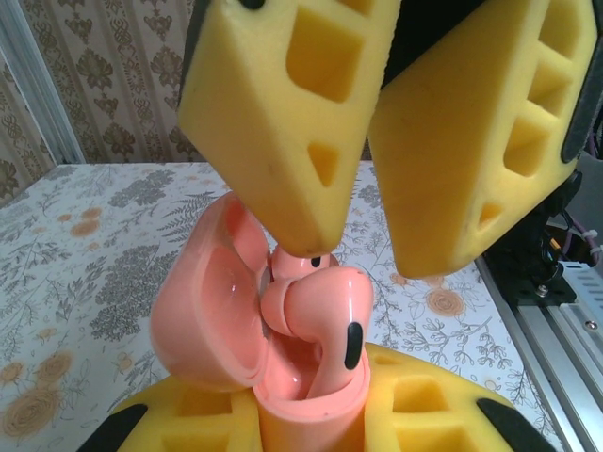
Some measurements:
Distance of the spot at pixel (452, 289) from the lens? Round it.
0.41 m.

Ranking the spot at pixel (291, 437) and the spot at pixel (65, 269) by distance from the camera, which comes out farther?
The spot at pixel (65, 269).

In this image, which is closer: the spot at pixel (128, 315) or the spot at pixel (545, 162)?
The spot at pixel (545, 162).

